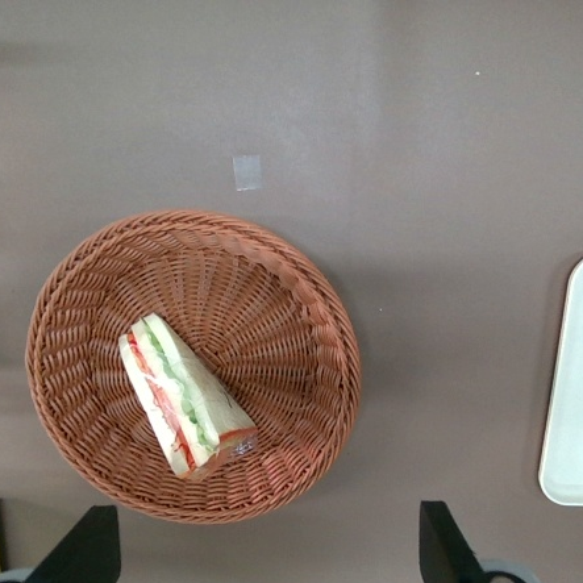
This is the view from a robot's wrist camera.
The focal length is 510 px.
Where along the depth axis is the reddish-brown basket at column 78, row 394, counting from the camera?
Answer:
48.7 cm
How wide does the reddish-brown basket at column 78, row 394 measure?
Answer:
29.4 cm
